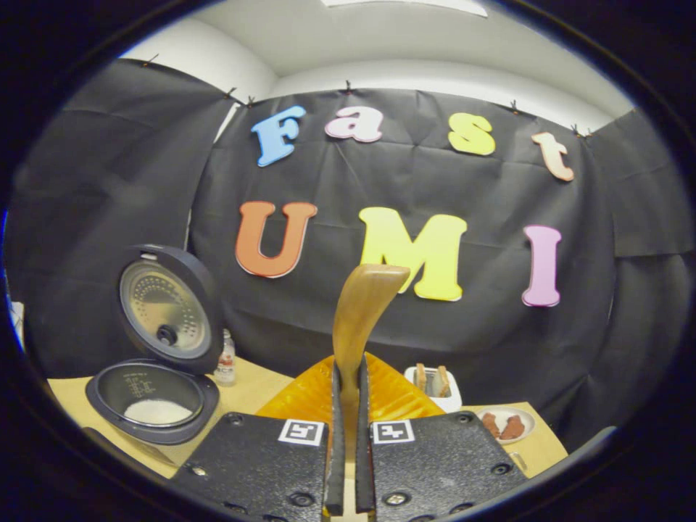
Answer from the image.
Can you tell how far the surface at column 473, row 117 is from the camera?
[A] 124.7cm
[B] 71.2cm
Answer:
B
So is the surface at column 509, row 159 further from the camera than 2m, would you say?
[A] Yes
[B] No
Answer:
B
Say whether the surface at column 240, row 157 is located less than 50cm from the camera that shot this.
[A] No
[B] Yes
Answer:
A
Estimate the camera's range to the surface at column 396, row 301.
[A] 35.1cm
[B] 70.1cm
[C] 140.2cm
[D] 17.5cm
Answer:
B
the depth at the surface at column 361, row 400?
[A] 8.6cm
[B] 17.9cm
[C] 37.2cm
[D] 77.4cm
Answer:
A
